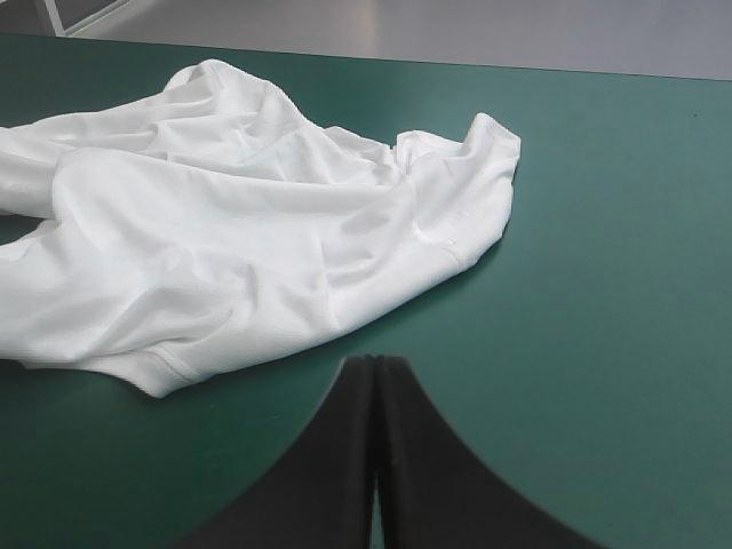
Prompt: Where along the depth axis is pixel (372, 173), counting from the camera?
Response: 505 mm

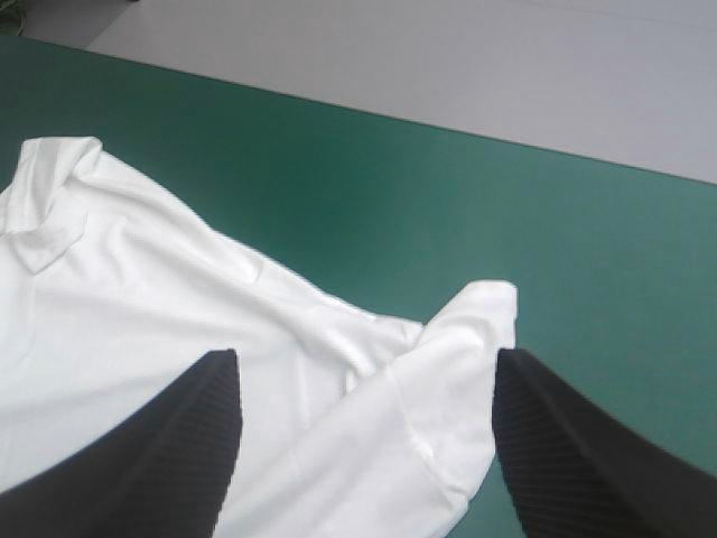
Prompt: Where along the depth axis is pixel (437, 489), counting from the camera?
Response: 414 mm

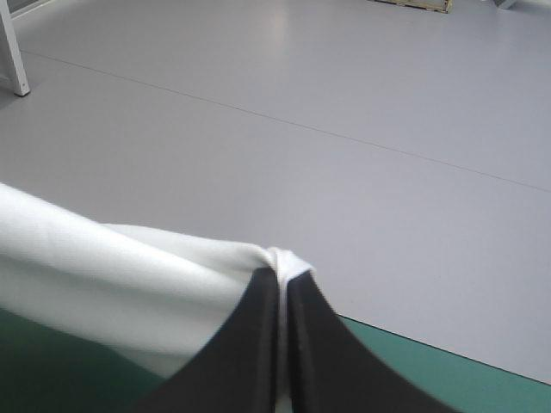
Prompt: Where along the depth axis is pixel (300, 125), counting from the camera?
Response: 879 mm

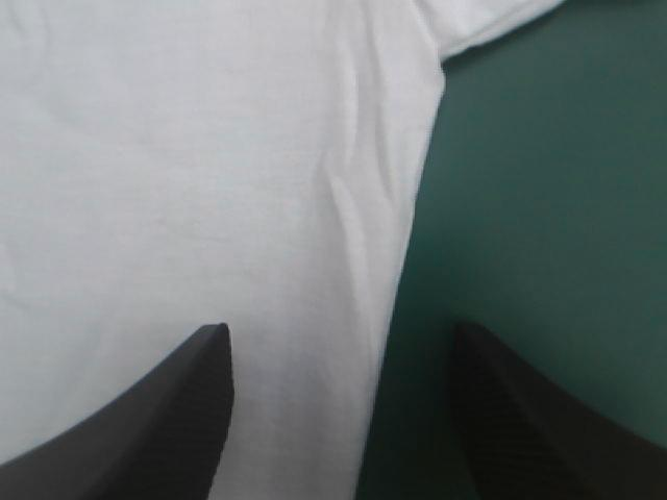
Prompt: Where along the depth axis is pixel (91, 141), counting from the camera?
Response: 144 mm

